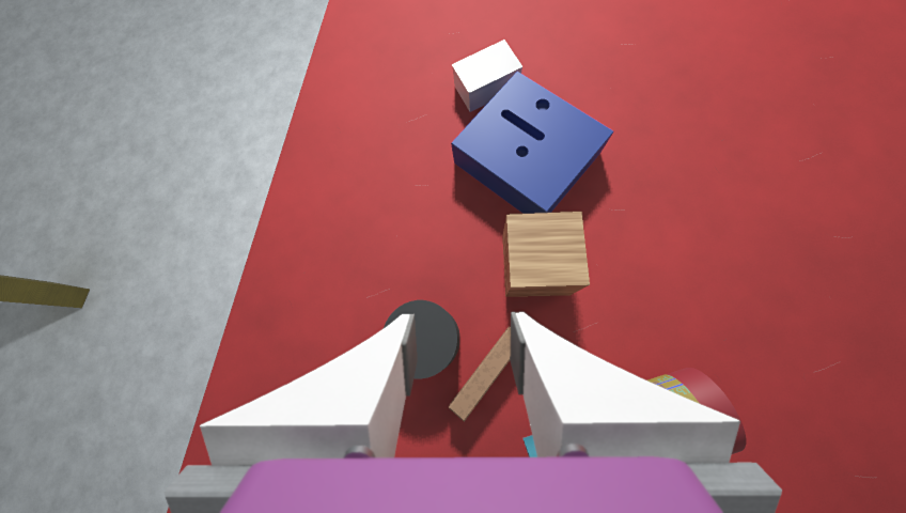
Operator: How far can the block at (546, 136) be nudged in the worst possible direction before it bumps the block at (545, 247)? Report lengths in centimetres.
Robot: 0.7 centimeters.
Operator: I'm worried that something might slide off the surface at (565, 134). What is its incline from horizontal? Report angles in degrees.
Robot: 0°.
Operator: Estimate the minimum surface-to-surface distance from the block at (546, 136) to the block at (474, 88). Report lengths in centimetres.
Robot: 0.5 centimeters.
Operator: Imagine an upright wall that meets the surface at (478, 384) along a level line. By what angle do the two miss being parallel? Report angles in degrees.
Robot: 90°.
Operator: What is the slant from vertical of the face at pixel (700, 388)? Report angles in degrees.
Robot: 47°.
